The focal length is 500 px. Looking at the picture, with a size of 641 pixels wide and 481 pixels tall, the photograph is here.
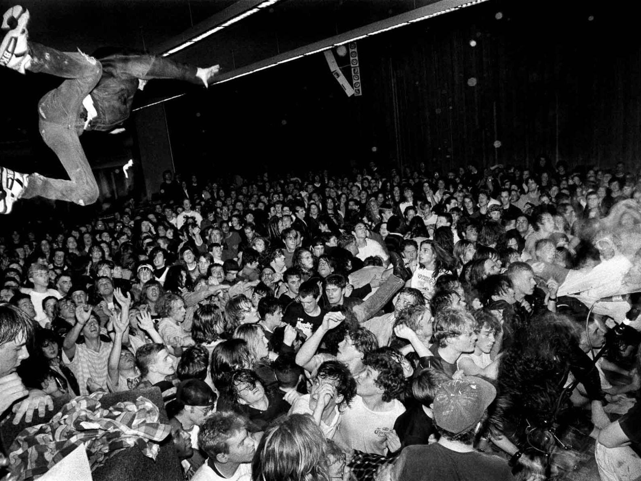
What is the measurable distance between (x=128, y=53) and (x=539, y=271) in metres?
3.64

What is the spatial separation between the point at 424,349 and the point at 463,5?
17.0 ft

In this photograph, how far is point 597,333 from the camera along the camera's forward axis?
3.46 metres

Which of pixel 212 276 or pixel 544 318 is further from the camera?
pixel 212 276

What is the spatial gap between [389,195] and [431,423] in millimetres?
7262

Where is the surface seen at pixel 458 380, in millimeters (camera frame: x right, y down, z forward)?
(633, 639, 2309)

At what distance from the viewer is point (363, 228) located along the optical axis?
5.51 meters

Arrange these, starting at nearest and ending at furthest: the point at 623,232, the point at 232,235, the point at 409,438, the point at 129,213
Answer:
1. the point at 409,438
2. the point at 623,232
3. the point at 232,235
4. the point at 129,213

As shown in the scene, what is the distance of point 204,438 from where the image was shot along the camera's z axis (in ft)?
6.92

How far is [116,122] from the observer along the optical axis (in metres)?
3.29

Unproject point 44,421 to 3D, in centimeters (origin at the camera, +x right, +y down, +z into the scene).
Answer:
(-107, 70, 191)

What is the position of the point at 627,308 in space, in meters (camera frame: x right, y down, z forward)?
(2.13, 0.47, 3.53)

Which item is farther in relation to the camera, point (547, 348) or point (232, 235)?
point (232, 235)

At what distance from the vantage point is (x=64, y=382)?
3.31 metres

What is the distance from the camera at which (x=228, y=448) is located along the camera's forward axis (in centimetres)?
211

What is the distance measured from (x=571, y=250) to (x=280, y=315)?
3.02 meters

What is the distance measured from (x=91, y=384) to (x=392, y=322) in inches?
88.1

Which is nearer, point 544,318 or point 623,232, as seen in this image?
point 544,318

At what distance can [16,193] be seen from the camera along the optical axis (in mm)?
2757

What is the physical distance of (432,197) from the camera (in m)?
8.77

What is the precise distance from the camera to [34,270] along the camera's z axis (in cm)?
474

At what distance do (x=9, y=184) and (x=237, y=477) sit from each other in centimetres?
202

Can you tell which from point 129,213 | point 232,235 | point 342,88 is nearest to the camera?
point 232,235
